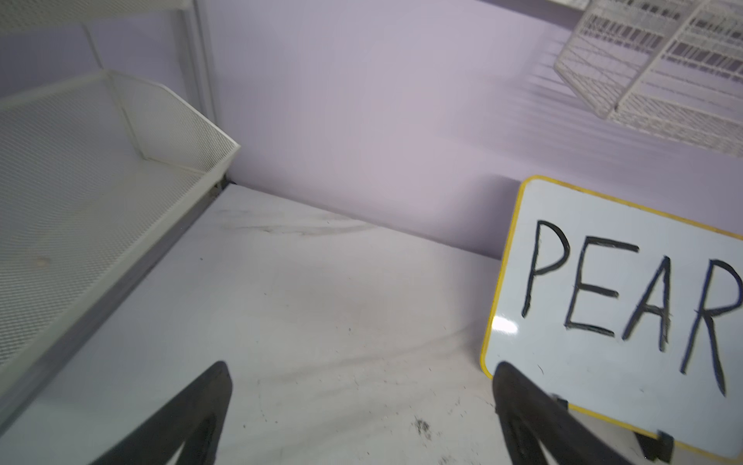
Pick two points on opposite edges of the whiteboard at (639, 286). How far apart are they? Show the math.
Real span: about 27.5 cm
Edges: (601, 415), (662, 213)
Apparent span = sqrt((662 - 601)^2 + (415 - 213)^2) = 211 px
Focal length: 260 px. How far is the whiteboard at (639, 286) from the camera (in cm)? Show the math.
Depth = focal length * real span / apparent span = 260 * 27.5 / 211 = 33.9 cm
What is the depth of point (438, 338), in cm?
40.0
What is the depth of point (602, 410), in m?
0.343
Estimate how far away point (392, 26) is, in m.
0.361
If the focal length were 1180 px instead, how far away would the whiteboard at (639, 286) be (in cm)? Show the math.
Depth = focal length * real span / apparent span = 1180 * 27.5 / 211 = 153.8 cm
